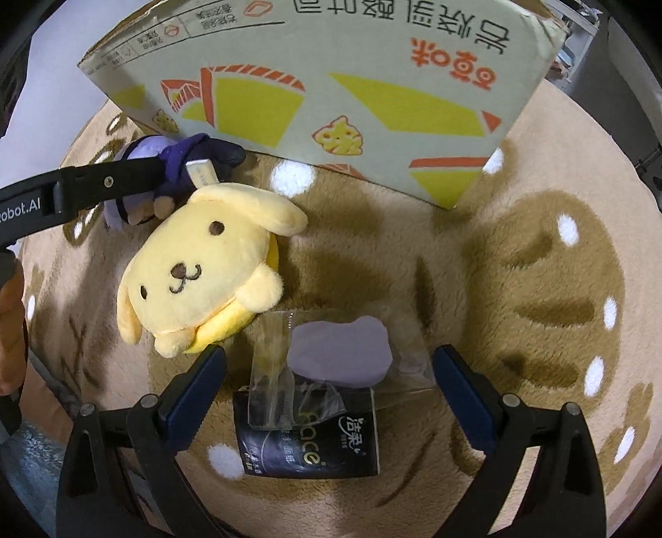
How far would I have to move to get from the doll located at (195,153) to the spot at (248,174) in a straight line in cm? A rough figure will do. Just the number.
4
Find the distance between the spot at (418,194) and the camera. Give it in cm. A rough figure will do. Just the number.
12
How far back from the lens is the doll located at (195,153) in cm? A rough figure will do. Just the number.
11
The spot at (352,224): how much farther than the yellow dog plush located at (207,265) in cm? A rough figure will do. Just the number.
4
Does the camera see the dark tissue pack located at (310,443) at a greater distance than the spot at (402,106)? Write 1 for yes and 0 for no.
1
